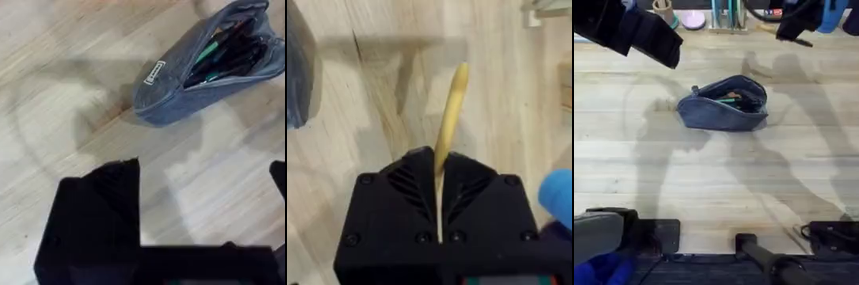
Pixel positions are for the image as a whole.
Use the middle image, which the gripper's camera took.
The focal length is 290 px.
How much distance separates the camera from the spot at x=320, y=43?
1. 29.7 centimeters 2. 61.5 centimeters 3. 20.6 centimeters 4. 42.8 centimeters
1
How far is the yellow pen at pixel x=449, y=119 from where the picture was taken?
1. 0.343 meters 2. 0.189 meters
2
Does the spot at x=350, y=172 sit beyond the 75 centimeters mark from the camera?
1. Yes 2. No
2
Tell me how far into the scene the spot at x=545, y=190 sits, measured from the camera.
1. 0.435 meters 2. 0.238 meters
1
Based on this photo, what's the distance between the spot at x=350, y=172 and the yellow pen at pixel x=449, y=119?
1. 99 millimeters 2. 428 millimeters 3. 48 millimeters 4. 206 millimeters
4
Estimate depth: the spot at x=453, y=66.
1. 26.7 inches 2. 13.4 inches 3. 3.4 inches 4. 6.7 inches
2
